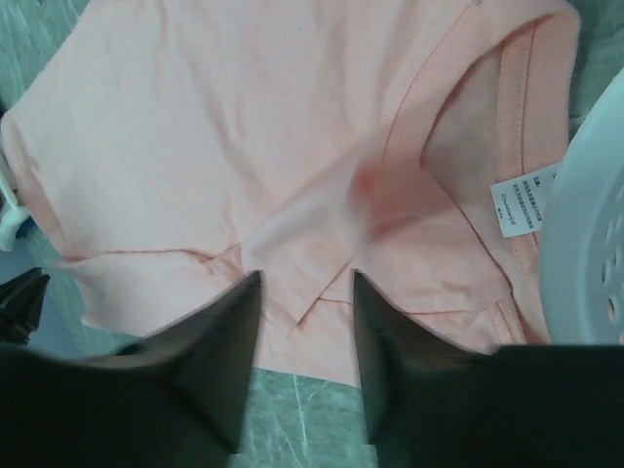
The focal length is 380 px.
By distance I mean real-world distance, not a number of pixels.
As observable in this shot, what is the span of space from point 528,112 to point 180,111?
9.73 inches

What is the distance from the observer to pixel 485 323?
0.204 meters

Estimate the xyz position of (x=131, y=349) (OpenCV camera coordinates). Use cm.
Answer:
(-3.7, 2.3, 7.5)

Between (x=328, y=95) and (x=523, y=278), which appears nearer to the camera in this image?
(x=523, y=278)

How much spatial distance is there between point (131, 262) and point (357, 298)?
0.414m

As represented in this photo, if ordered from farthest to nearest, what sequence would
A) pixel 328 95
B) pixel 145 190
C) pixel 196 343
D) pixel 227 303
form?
pixel 145 190 → pixel 328 95 → pixel 227 303 → pixel 196 343

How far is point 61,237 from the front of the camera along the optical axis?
58.0cm

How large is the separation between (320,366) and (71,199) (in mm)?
413

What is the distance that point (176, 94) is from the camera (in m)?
0.296

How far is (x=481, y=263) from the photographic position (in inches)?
7.65

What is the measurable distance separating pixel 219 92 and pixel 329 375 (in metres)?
0.227

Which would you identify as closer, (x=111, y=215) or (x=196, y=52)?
(x=196, y=52)

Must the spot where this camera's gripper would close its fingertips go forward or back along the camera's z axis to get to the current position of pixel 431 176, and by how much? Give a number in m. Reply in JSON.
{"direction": "forward", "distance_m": 0.046}

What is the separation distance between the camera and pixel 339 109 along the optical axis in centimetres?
21.4

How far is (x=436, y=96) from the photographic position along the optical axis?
0.180 m

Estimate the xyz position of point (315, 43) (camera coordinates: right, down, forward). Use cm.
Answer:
(-0.3, -10.4, 20.9)

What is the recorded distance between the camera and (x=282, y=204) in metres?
0.267

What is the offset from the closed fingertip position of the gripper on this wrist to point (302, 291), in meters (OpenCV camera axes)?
(-0.008, 0.025, 0.135)

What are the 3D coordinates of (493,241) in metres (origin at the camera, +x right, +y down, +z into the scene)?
(0.085, 0.005, 0.187)

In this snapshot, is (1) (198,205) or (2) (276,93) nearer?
(2) (276,93)

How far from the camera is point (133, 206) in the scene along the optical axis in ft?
1.321

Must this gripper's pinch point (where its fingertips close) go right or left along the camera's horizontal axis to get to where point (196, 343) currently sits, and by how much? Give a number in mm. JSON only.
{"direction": "left", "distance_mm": 20}

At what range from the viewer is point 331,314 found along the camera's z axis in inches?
10.79

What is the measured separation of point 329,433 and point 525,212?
0.836 feet

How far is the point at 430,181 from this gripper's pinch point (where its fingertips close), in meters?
0.089

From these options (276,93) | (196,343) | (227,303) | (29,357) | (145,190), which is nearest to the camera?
(29,357)

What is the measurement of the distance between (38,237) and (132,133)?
1.478ft
